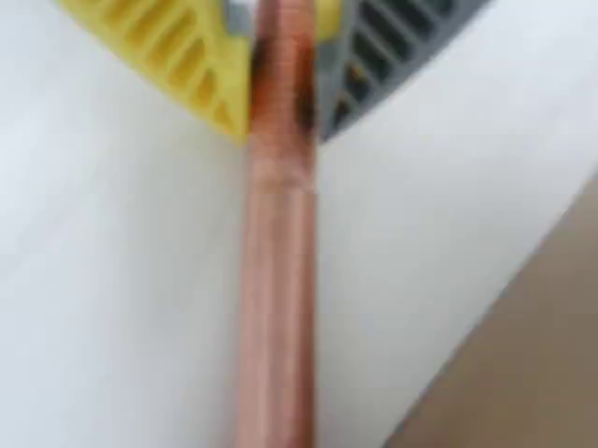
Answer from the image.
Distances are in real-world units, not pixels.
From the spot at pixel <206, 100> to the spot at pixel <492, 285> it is 0.094m.
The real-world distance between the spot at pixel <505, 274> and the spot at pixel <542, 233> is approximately 0.015m.
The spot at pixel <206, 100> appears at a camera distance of 0.094m.
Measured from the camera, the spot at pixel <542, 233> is 0.119m away.
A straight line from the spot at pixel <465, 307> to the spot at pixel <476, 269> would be 0.012m long.
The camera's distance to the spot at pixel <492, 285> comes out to 0.123m.
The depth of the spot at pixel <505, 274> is 0.122m.
